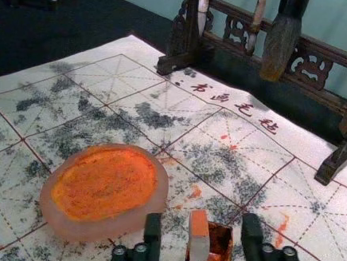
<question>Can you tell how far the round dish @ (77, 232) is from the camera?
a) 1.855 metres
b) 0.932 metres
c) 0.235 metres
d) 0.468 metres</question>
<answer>c) 0.235 metres</answer>
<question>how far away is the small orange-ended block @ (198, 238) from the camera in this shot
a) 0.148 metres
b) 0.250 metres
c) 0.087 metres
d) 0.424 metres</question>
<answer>a) 0.148 metres</answer>
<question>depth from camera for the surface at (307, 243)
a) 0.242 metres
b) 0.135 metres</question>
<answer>a) 0.242 metres</answer>
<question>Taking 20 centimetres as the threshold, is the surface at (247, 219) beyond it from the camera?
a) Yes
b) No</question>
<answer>b) No</answer>
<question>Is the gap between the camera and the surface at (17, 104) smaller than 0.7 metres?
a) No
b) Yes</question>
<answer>b) Yes</answer>
